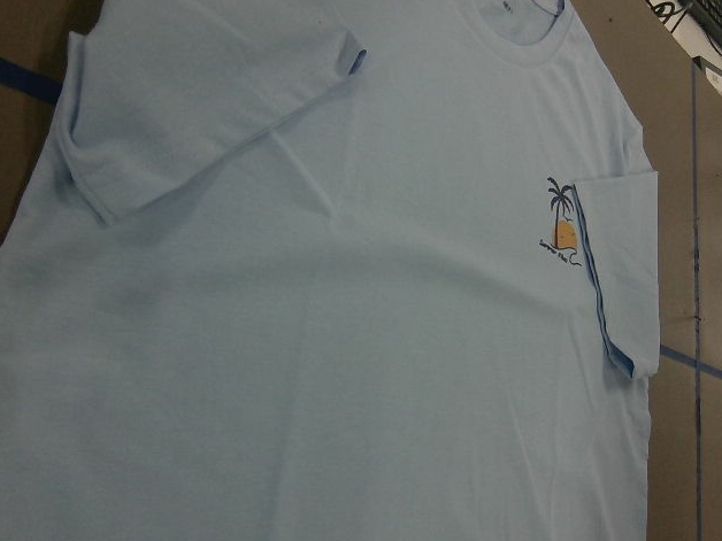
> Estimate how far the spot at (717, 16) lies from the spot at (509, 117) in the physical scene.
95.6 cm
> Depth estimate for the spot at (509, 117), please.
41.6 cm
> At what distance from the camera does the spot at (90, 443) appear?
20.9 cm
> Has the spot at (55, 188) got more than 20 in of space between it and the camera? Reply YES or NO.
NO
